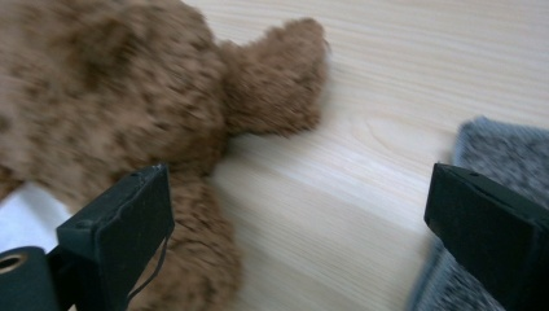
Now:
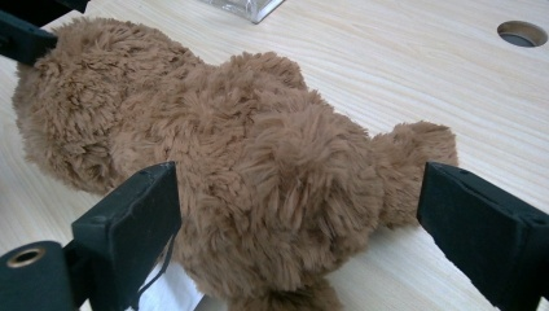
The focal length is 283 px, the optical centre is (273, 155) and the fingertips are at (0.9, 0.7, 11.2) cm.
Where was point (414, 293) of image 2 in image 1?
[313, 190]
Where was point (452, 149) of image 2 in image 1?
[317, 37]
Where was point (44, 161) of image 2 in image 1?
out of view
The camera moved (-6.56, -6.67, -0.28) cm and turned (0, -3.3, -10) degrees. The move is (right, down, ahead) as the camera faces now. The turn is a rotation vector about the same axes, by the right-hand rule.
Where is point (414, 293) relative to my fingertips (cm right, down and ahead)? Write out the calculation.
Match in image 1: (313, 190)
Lens distortion: small
Without the rotation = (313, 190) rotated by (0, 3.3, 10) degrees = (323, 198)
Parallax in y = 198 − 293 = -95 px
Pixels from centre = 198 − 155 = 43 px
Depth = (focal length × move down − pixels from centre × move ahead) / parallax = (283 × (-6.67) − 43 × (-0.28)) / (-95) = (-1887.61 − (-12.04)) / (-95) = -1875.57 / (-95) = 19.7 cm
Right of the camera ≈ 9.9 cm
Down from the camera ≈ 9.8 cm
From the fingertips = (right, down, depth) − fingertips = (9.9, 9.8, 19.7) − (0.9, 0.7, 11.2) = (9.0, 9.1, 8.5) cm
Between the fingers? no
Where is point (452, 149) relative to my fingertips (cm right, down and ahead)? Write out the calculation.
Match in image 1: (317, 37)
Lens distortion: small
Without the rotation = (317, 37) rotated by (0, 3.3, 10) degrees = (354, 46)
Parallax in y = 46 − 149 = -103 px
Pixels from centre = 46 − 155 = -109 px
Depth = (focal length × move down − pixels from centre × move ahead) / parallax = (283 × (-6.67) − (-109) × (-0.28)) / (-103) = (-1887.61 − 30.52) / (-103) = -1918.13 / (-103) = 18.6 cm
Right of the camera = (x − centre x) × depth / focal length = (452 − 273) × 18.6 / 283 = 11.8 cm
Down from the camera = (y − centre y) × depth / focal length = (149 − 155) × 18.6 / 283 = -0.4 cm
From the fingertips = (right, down, depth) − fingertips = (11.8, -0.4, 18.6) − (0.9, 0.7, 11.2) = (10.9, -1.1, 7.4) cm
Between the fingers? no
